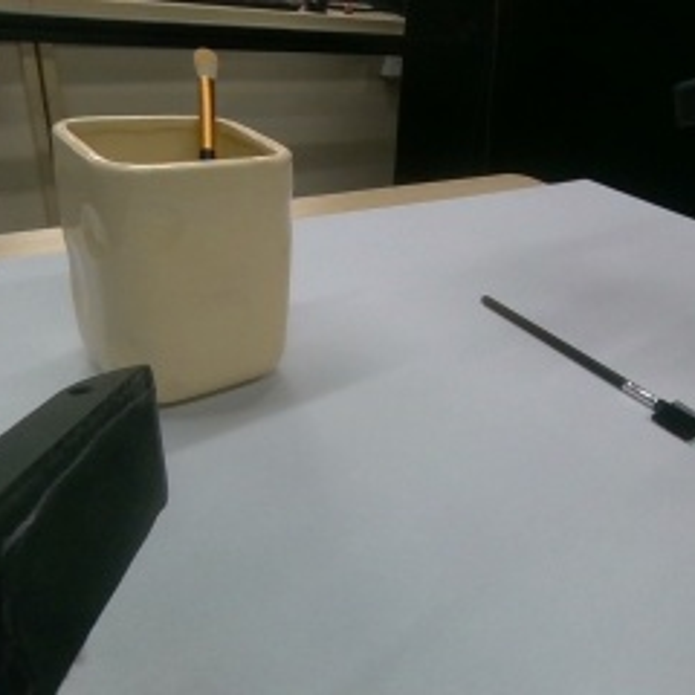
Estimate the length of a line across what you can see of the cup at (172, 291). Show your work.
Actual size ≈ 13.5 cm
Edges: (172, 117), (172, 401)
Apparent size = 401 - 117 = 284 px
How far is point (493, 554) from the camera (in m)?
0.232
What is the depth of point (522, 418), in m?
0.308
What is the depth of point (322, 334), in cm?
35.5
